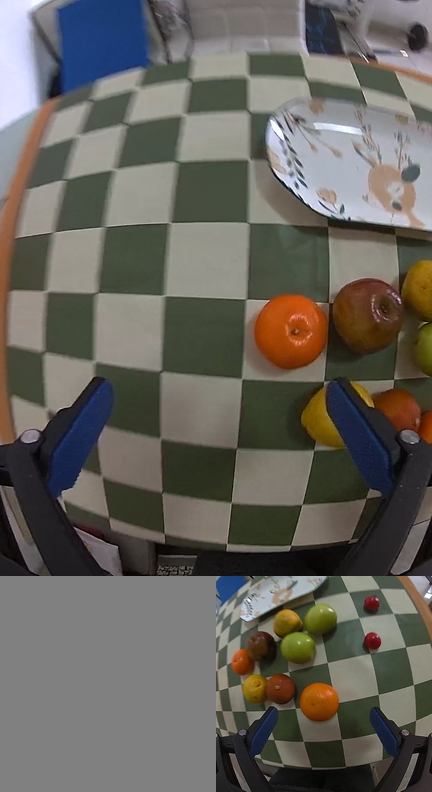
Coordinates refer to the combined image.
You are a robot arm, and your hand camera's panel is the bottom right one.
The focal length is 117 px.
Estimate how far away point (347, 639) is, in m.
0.21
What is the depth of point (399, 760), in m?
0.04
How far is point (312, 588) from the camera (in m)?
0.22
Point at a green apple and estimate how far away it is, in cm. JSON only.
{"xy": [298, 646], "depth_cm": 17.9}
